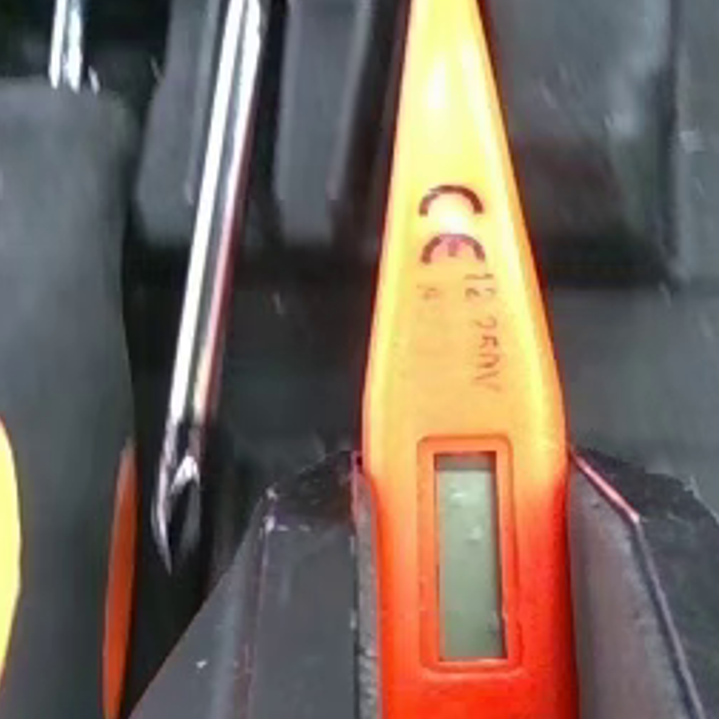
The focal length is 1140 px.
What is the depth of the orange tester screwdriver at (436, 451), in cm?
8.9
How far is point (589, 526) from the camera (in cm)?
8.3
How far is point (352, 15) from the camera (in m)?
0.12
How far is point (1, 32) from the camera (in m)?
0.12
